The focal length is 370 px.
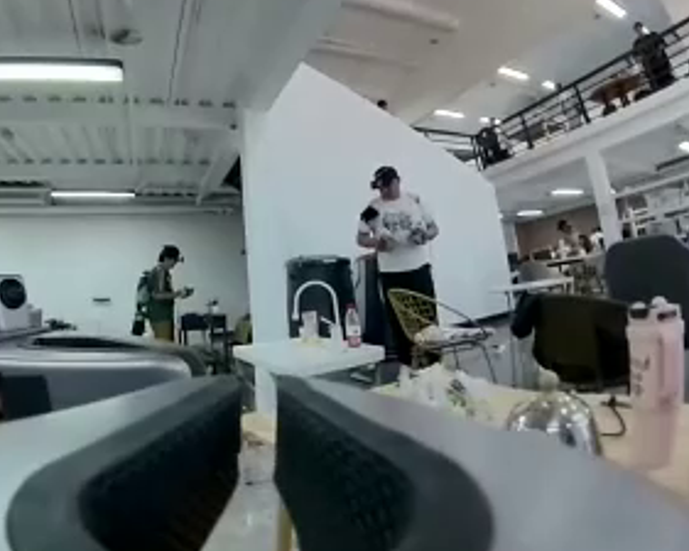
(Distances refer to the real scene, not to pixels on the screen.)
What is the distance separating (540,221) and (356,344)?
6.406 meters

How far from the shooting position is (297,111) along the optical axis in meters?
3.412

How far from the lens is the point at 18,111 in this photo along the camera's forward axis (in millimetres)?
2185

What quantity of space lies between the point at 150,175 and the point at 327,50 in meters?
3.969

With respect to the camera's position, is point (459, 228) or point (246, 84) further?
point (459, 228)

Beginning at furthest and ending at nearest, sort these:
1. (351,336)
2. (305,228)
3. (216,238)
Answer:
1. (216,238)
2. (305,228)
3. (351,336)

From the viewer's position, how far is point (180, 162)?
421.7 cm

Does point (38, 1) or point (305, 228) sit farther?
point (305, 228)

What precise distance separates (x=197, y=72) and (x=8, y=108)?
180.4 cm

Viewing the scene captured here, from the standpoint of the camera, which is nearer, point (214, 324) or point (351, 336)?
point (351, 336)

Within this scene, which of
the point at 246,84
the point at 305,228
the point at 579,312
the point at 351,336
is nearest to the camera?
the point at 579,312

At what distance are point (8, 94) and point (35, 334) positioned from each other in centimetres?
356.1

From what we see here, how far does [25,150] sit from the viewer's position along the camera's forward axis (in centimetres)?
297.6

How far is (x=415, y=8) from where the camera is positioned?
5124 millimetres

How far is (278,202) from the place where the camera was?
3.219 m

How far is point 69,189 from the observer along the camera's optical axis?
3.766m

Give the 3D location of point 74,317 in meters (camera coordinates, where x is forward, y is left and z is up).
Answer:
(4.029, 3.398, -0.694)

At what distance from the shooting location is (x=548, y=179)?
6163mm

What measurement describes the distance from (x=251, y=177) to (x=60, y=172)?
2.683 m

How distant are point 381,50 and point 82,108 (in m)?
5.521

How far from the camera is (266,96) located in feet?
8.997

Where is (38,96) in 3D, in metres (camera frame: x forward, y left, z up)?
(2.196, 2.576, 1.453)

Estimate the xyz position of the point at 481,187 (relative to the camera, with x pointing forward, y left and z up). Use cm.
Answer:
(510.1, -193.5, 115.7)
